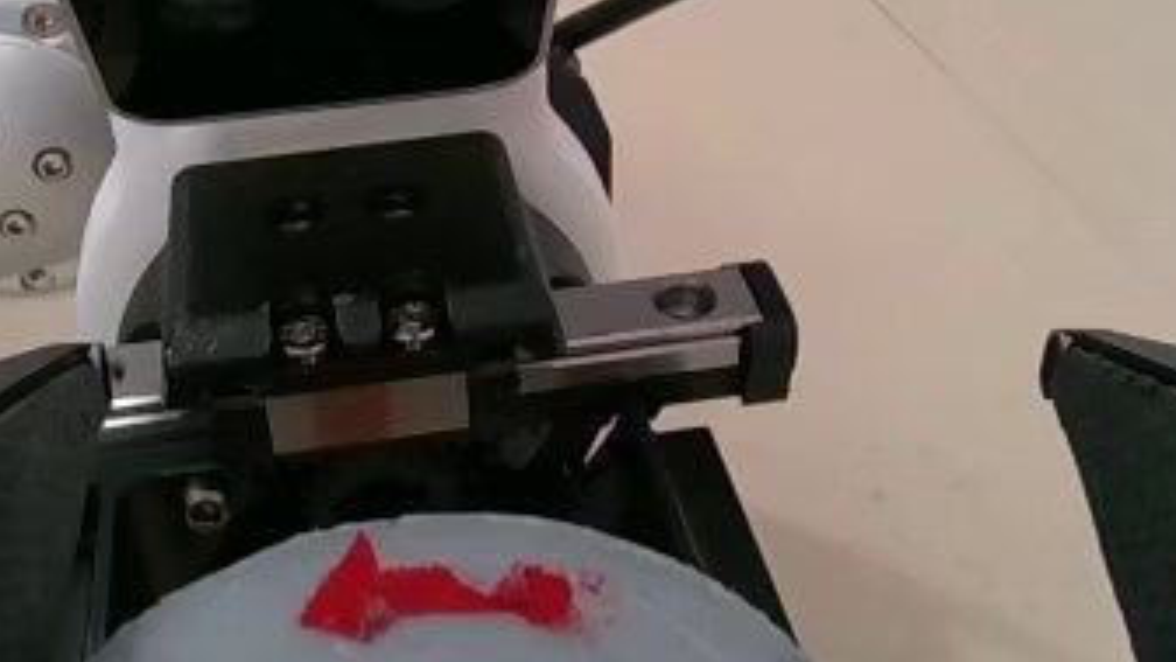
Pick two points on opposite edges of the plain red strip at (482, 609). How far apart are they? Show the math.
Physical span ≈ 1.4 cm
Opposite edges: (323, 580), (571, 626)
Span in pixels = √((571 - 323)² + (626 - 580)²) = 252 px
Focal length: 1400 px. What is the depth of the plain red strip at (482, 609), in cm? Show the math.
Depth = focal length · physical span / span in pixels = 1400 · 1.4 / 252 = 7.8 cm
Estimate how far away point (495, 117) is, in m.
0.14
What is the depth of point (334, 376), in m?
0.12
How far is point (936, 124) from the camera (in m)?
0.49
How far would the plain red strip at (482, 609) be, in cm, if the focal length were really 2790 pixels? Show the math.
Depth = focal length · physical span / span in pixels = 2790 · 1.4 / 252 = 15.5 cm
